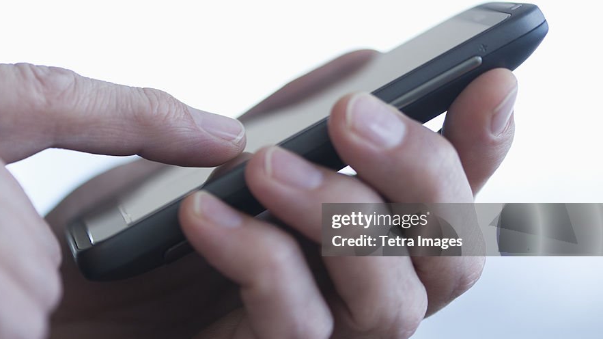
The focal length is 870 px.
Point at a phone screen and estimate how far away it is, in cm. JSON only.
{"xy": [293, 119], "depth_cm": 19.9}
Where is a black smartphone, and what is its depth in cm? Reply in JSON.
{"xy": [304, 132], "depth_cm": 17.6}
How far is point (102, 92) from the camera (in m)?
0.186
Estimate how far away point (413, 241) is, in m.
0.184
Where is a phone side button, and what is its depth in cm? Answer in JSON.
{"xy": [437, 82], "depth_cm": 17.9}
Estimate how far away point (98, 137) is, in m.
0.187
